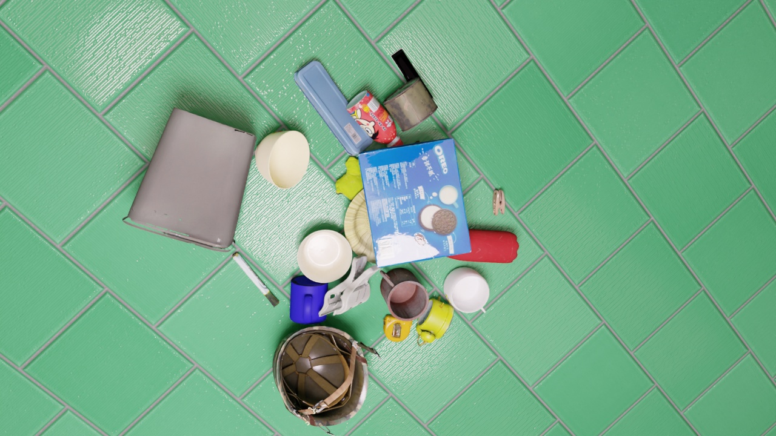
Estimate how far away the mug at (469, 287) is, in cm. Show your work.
Edges: (466, 266), (466, 313)
Real size across the line of sight ~ 10.6 cm
Size in pixels = 313 - 266 = 47 px
Focal length ~ 560 px
Distance = focal length * real size / size in pixels = 560 * 10.6 / 47 = 126.3 cm
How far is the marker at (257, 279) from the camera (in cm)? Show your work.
Edges: (233, 253), (277, 305)
Real size across the line of sight ~ 14.6 cm
Size in pixels = sqrt((277 - 233)**2 + (305 - 253)**2) = 68 px
Distance = focal length * real size / size in pixels = 560 * 14.6 / 68 = 120.2 cm
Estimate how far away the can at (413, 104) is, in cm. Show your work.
Edges: (392, 118), (428, 92)
Real size across the line of sight ~ 9.2 cm
Size in pixels = sqrt((428 - 392)**2 + (118 - 92)**2) = 44 px
Distance = focal length * real size / size in pixels = 560 * 9.2 / 44 = 117.1 cm
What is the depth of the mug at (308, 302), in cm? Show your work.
Edges: (303, 275), (303, 324)
Real size across the line of sight ~ 10.4 cm
Size in pixels = 324 - 275 = 49 px
Distance = focal length * real size / size in pixels = 560 * 10.4 / 49 = 118.9 cm
